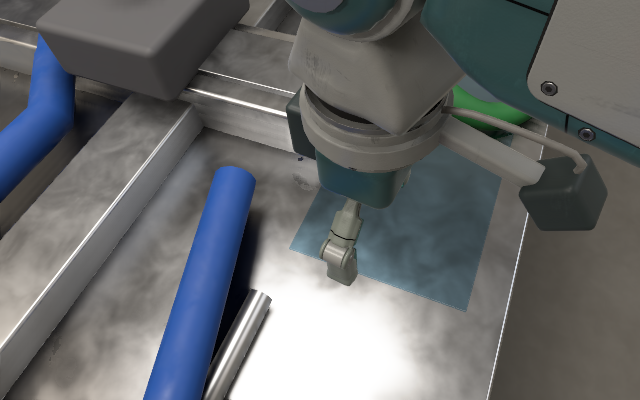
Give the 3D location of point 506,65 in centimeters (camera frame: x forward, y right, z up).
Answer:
(11.8, 4.8, 3.5)

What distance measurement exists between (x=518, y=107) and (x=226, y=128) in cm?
68.2

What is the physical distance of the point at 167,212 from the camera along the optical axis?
70.3cm

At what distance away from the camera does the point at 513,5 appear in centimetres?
10.6

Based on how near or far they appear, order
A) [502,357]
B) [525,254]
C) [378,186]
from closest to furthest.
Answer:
1. [378,186]
2. [502,357]
3. [525,254]

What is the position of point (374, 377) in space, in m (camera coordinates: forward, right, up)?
(0.548, 0.065, -0.212)

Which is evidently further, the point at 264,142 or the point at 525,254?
the point at 525,254

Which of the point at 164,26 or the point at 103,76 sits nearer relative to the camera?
the point at 164,26

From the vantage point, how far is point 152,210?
707 millimetres

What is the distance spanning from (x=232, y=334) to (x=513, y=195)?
0.443 meters

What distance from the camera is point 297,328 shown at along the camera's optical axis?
1.930ft

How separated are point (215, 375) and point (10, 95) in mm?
714

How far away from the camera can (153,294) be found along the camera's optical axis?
2.063 feet

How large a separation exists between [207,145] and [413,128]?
0.632 metres

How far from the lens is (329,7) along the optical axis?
134 millimetres

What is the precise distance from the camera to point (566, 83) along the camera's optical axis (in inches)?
4.28

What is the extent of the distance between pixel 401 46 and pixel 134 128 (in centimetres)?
65.5

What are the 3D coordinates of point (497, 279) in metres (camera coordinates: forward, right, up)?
(0.606, 0.234, -0.105)

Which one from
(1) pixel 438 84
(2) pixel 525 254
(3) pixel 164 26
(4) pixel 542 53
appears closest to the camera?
(4) pixel 542 53

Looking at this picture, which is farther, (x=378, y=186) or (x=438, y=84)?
(x=378, y=186)

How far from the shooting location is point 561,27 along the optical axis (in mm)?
101

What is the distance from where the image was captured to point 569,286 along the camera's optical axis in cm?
147.8

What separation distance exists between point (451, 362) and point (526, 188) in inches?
16.49
